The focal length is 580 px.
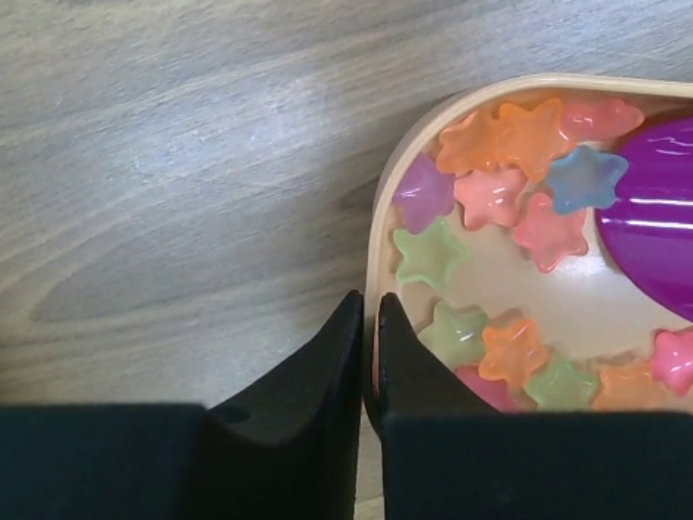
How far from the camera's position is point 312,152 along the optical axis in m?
0.161

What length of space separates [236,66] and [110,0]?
0.036 m

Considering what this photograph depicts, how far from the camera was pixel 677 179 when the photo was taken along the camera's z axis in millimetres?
148

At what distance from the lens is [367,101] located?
0.515ft

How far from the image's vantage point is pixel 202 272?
17.2 centimetres

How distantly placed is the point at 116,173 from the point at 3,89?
0.036 meters

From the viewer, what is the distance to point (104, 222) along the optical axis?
16.9 cm

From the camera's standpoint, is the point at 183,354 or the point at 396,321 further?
the point at 183,354

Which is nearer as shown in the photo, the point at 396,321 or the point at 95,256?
the point at 396,321

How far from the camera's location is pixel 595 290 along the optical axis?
0.164 metres

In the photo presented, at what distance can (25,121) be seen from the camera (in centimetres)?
16.2

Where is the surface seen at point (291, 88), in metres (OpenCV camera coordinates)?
(-0.015, -0.046, 0.157)

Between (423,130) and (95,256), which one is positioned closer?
(423,130)

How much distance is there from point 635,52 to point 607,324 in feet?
0.256

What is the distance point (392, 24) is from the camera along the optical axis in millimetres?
151

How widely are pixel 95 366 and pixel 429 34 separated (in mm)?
137

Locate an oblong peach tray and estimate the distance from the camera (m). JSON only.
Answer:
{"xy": [540, 88], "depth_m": 0.145}

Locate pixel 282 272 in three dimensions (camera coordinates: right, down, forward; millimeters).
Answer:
(-18, 3, 171)

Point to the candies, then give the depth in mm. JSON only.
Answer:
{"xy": [509, 187], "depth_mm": 155}
